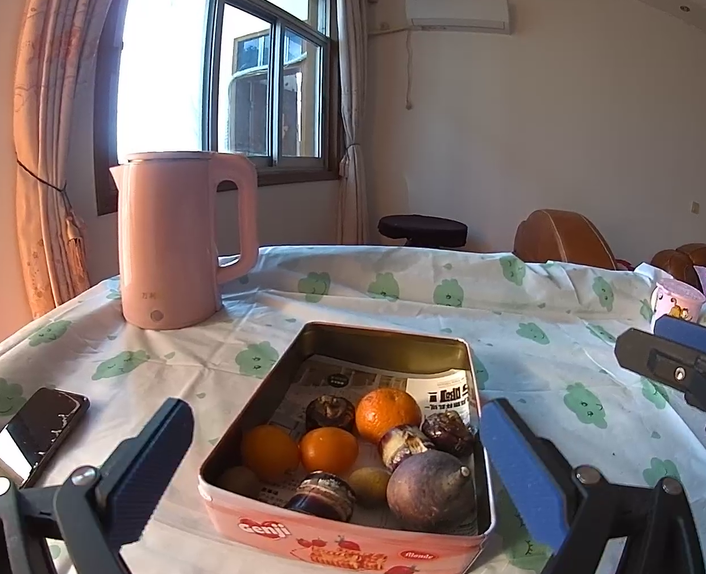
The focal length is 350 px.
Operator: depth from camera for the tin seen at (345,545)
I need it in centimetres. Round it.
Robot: 13
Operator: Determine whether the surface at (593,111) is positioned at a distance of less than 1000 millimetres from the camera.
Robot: No
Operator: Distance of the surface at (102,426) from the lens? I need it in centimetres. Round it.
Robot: 21
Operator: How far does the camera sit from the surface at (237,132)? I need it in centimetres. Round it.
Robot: 158
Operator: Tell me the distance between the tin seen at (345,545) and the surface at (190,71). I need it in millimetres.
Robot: 1632
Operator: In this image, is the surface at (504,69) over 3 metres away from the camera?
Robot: No
